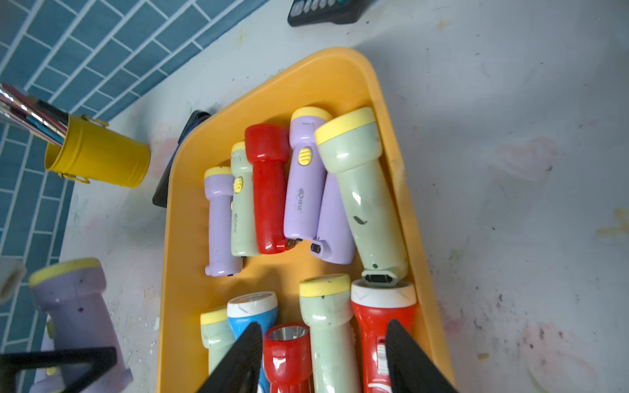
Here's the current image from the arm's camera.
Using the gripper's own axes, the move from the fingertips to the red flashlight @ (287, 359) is 25 mm left, 97 mm down and 44 mm forward.
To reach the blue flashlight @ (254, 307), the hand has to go left.
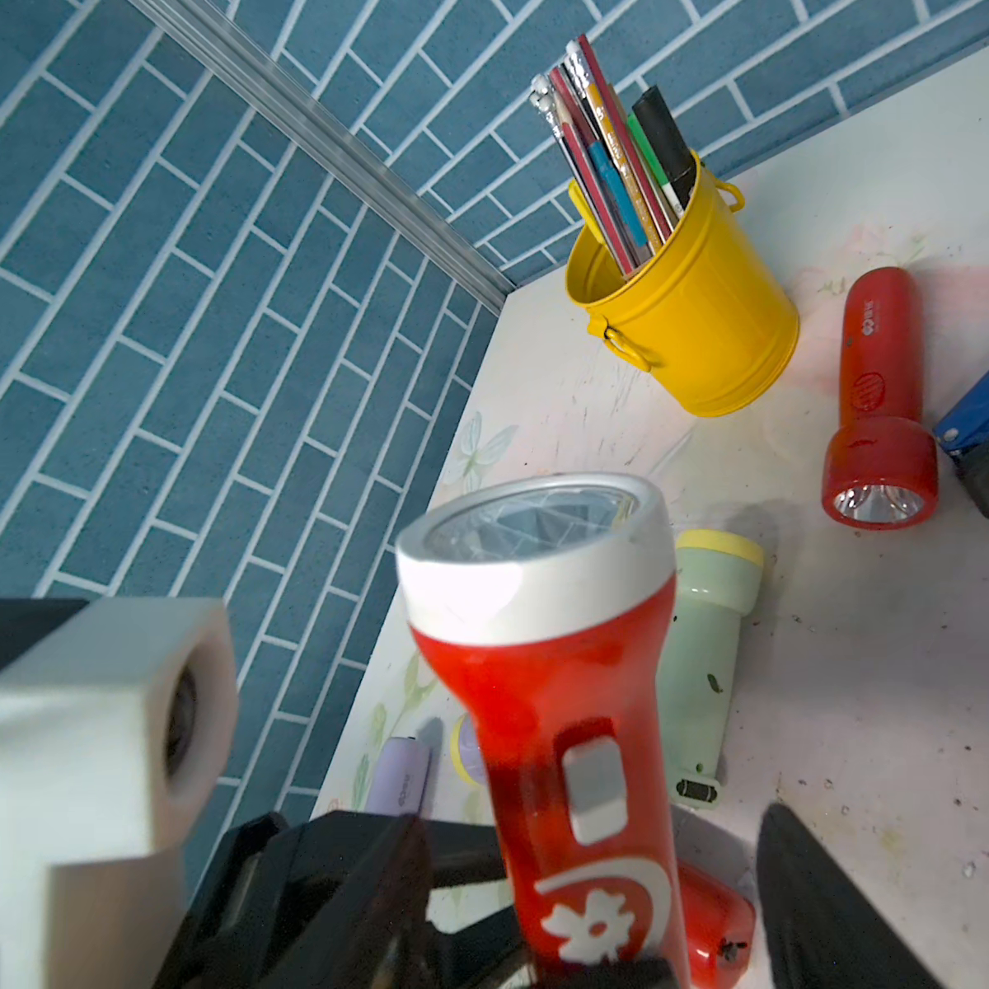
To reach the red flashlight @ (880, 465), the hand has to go right.
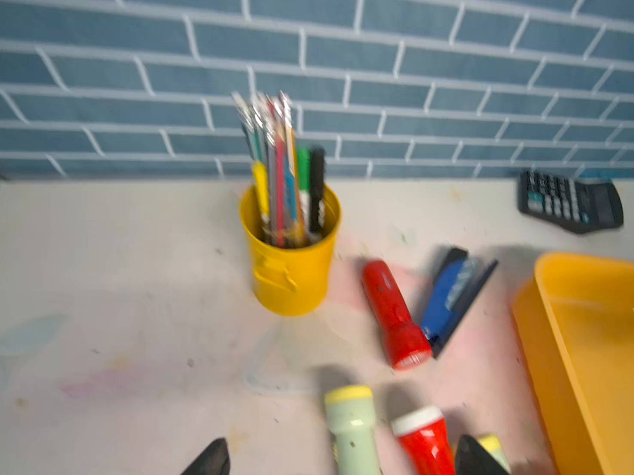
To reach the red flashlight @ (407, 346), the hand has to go right.
